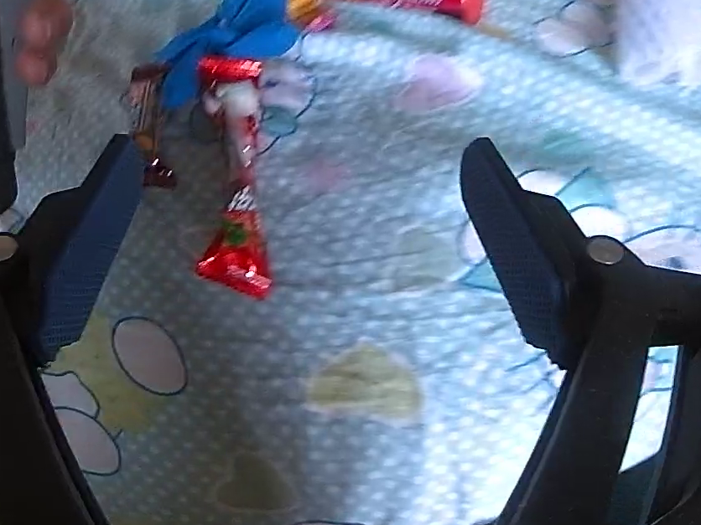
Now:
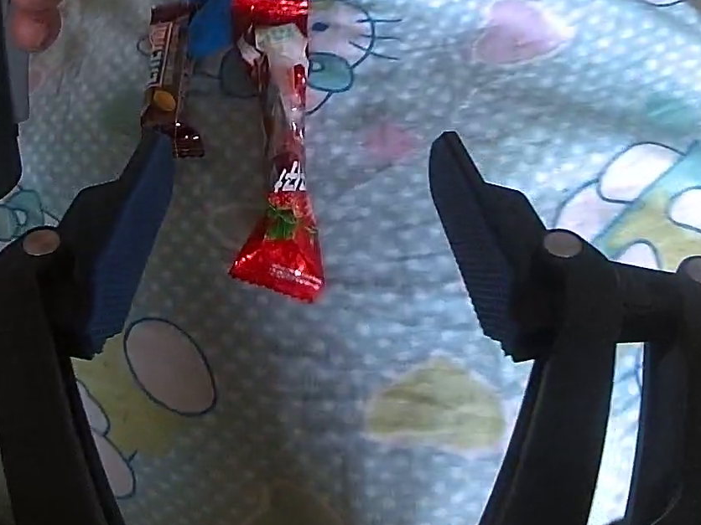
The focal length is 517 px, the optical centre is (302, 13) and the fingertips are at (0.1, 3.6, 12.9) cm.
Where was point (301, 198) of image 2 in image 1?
[251, 215]
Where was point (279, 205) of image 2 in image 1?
[232, 220]
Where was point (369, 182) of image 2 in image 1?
[308, 206]
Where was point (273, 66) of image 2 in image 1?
[230, 115]
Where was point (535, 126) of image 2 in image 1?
[444, 158]
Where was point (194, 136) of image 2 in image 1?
[167, 172]
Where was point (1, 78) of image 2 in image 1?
[0, 111]
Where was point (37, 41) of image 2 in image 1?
[40, 78]
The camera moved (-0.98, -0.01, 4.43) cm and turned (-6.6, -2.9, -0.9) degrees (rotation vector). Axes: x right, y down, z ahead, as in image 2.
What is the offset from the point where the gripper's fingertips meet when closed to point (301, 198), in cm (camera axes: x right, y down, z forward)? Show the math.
Same point in image 1: (251, 215)
Lens distortion: too large to triangulate
Depth by eye ≈ 13.8 cm
Right of the camera ≈ 0.0 cm
Down from the camera ≈ 5.2 cm
From the fingertips = (right, down, depth) − fingertips = (0.0, 5.2, 13.8) − (0.1, 3.6, 12.9) = (-0.1, 1.6, 0.9) cm
Between the fingers? maybe
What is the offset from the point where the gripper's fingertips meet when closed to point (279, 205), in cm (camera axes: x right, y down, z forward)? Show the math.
Same point in image 1: (232, 220)
Lens distortion: too large to triangulate
Depth by eye ≈ 13.3 cm
Right of the camera ≈ -0.6 cm
Down from the camera ≈ 5.2 cm
From the fingertips = (right, down, depth) − fingertips = (-0.6, 5.2, 13.3) − (0.1, 3.6, 12.9) = (-0.7, 1.6, 0.4) cm
Between the fingers? maybe
